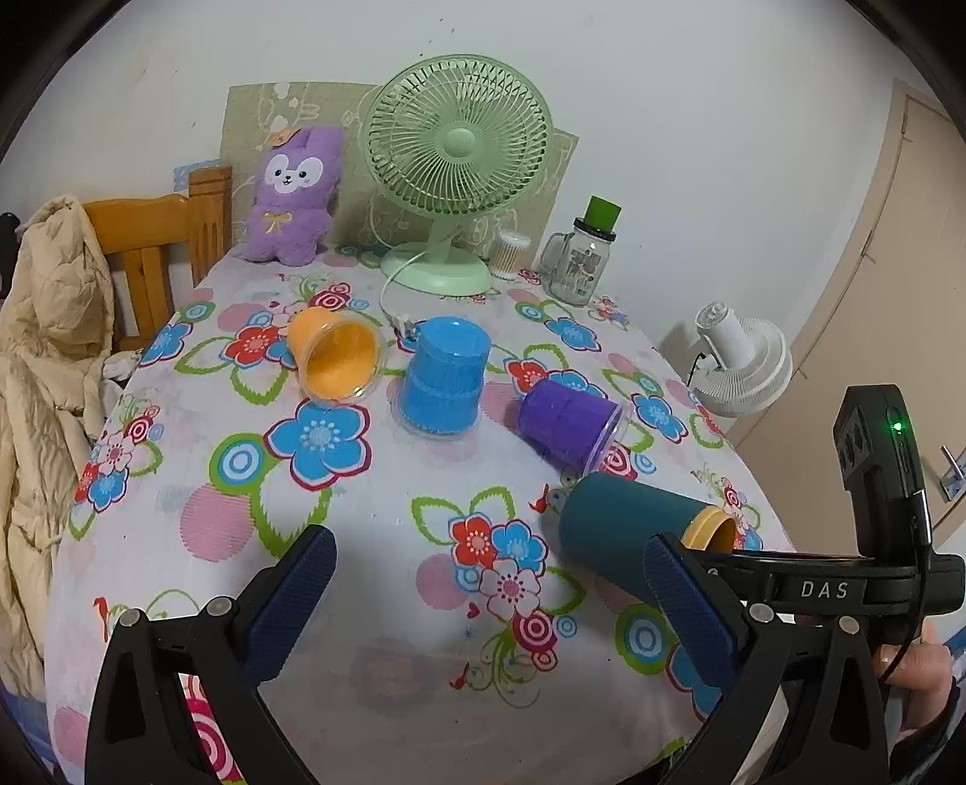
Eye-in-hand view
Measure the width of the purple cup from the image. Give it in metres. No need to be exact.

0.06 m

Report the depth value at the green desk fan. Give it in metres. No need to be exact.

0.31 m

distance from camera to the purple plush toy? Give it in metres. No need to be exact.

0.39 m

the small container at 337,350 vs the purple cup, which is further away

the small container

